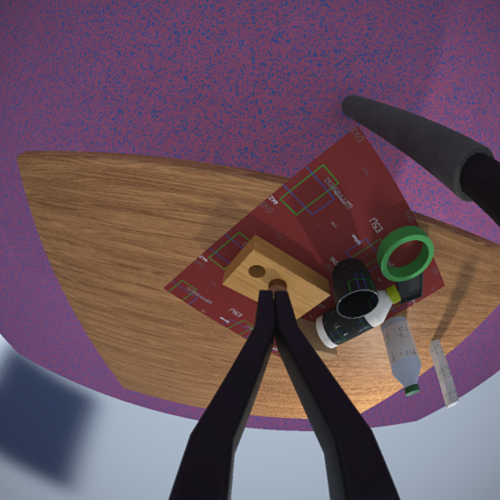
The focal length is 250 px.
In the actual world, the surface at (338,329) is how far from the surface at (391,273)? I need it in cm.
13.0
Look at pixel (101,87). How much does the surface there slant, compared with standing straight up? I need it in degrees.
90
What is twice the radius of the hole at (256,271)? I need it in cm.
2.6
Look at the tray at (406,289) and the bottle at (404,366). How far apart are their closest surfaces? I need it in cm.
5.7
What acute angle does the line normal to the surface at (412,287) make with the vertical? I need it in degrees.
0
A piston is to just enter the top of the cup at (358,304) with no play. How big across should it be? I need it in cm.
6.3
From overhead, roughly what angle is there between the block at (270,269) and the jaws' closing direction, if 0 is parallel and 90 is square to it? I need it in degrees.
33
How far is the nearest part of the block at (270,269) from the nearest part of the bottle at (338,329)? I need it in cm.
4.4
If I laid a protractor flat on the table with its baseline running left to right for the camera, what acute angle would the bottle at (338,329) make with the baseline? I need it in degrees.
49
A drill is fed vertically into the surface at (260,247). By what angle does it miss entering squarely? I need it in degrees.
89
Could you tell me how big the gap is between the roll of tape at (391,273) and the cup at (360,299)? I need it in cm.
1.9
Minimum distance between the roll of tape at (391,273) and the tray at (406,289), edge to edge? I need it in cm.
0.9
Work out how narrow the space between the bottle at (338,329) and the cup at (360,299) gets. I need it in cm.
1.0
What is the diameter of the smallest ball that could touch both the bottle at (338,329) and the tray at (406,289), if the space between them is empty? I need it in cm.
1.1
